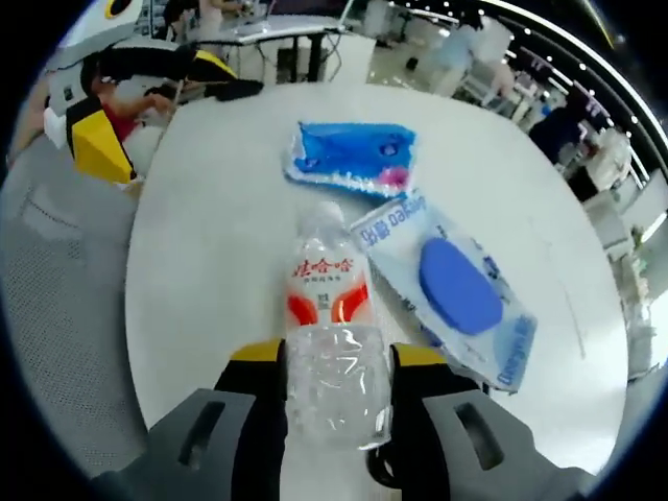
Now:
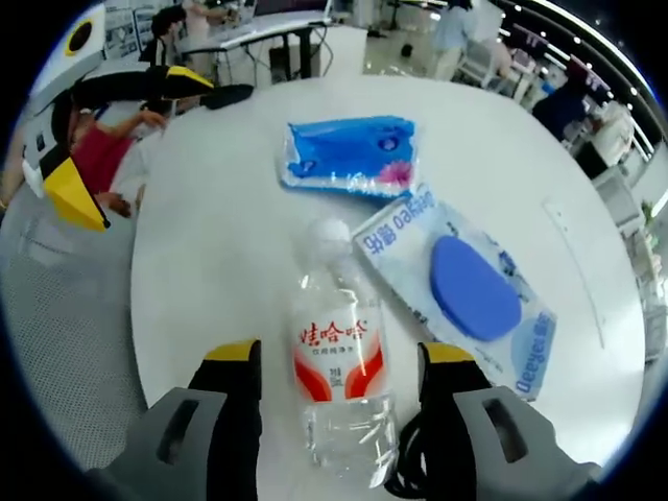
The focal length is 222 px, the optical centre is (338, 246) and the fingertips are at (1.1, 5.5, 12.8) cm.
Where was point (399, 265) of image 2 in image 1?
[391, 258]
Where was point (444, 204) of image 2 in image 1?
[436, 208]
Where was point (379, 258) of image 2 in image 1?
[373, 249]
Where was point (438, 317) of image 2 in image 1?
[426, 308]
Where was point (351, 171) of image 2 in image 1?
[352, 171]
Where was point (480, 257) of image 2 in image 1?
[466, 259]
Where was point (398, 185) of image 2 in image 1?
[395, 187]
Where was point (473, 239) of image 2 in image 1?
[460, 242]
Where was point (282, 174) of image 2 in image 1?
[287, 168]
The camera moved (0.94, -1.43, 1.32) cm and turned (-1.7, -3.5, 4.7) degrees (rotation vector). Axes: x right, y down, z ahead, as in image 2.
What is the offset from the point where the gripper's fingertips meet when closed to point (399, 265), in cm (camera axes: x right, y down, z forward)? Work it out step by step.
Match in image 1: (391, 258)
Lens distortion: small
With the camera's turn undone = (391, 258) rotated by (1.7, 3.5, -4.7) degrees = (406, 247)
Parallax in y = 247 − 265 = -18 px
Pixels from centre = 247 − 246 = 1 px
Depth = (focal length × move down − pixels from centre × move ahead) / parallax = (222 × (-1.43) − 1 × 1.32) / (-18) = (-317.46 − 1.32) / (-18) = -318.78 / (-18) = 17.7 cm
Right of the camera ≈ 5.0 cm
Down from the camera ≈ 1.6 cm
Offset = (right, down, depth) − fingertips = (5.0, 1.6, 17.7) − (1.1, 5.5, 12.8) = (3.9, -3.9, 4.9) cm
If I closed now, would that point be between the fingertips? no
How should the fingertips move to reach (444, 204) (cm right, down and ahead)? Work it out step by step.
Match in image 1: (436, 208)
Lens distortion: too large to triangulate
Depth by eye ≈ 20.7 cm
Right of the camera ≈ 10.8 cm
Down from the camera ≈ -4.3 cm
Offset = (right, down, depth) − fingertips = (10.8, -4.3, 20.7) − (1.1, 5.5, 12.8) = (9.7, -9.8, 7.9) cm
If I closed now, would that point be between the fingertips? no
